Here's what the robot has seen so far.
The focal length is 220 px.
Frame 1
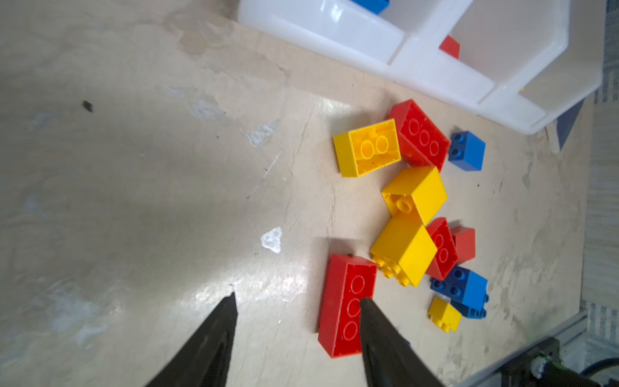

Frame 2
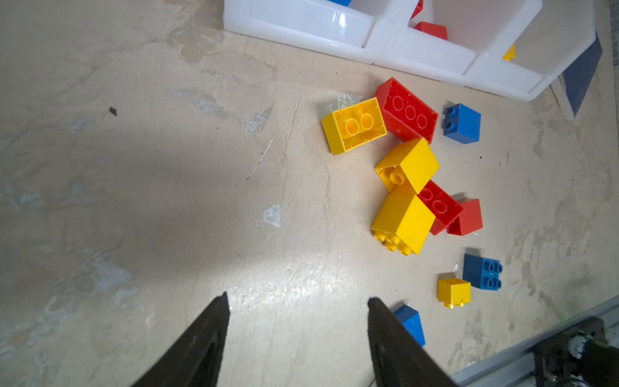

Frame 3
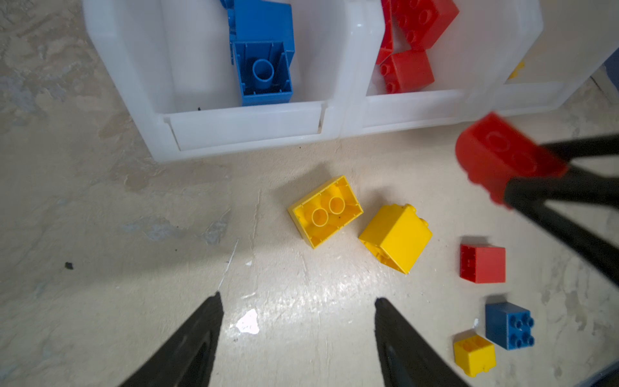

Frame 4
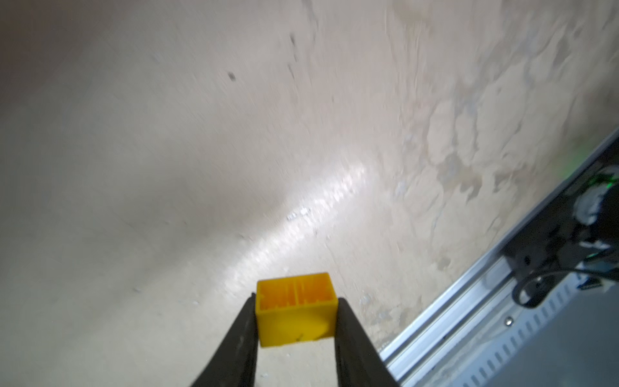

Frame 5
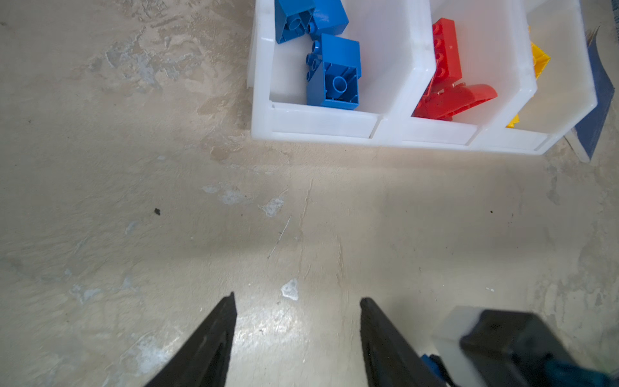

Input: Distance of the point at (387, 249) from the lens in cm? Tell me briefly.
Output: 22.4 centimeters, roughly.
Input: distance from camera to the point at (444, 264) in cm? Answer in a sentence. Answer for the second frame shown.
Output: It's 24.2 centimeters away.
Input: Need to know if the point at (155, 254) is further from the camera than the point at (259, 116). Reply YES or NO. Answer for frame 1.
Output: NO
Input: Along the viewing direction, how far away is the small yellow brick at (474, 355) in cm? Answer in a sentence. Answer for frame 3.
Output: The depth is 19.6 centimeters.
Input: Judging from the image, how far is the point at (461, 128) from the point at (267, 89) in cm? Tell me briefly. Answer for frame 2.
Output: Around 21.3 centimeters.
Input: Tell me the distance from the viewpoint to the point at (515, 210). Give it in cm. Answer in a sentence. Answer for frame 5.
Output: That's 29.1 centimeters.
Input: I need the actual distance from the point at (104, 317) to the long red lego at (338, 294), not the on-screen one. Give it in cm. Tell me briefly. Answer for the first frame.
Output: ~13.8 centimeters
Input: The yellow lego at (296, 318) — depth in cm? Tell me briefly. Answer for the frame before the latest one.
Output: Depth: 8.1 centimeters.
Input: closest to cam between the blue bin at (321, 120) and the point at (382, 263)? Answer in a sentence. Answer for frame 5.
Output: The blue bin at (321, 120) is closest.
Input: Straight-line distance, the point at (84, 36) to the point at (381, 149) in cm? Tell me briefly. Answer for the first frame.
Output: About 19.0 centimeters.
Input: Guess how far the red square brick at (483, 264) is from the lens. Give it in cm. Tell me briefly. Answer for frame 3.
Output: Approximately 20.5 centimeters.
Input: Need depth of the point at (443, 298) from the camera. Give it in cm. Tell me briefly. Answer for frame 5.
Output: Looks like 23.8 centimeters.
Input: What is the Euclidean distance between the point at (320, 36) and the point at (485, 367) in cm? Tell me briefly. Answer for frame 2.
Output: Around 38.1 centimeters, point to point.
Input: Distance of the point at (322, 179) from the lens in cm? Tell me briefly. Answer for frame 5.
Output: Roughly 21.1 centimeters.
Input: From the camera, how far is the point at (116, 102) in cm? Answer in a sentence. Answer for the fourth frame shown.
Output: That's 11.7 centimeters.
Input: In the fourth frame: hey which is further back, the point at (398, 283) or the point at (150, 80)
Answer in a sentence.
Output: The point at (398, 283) is the more distant one.
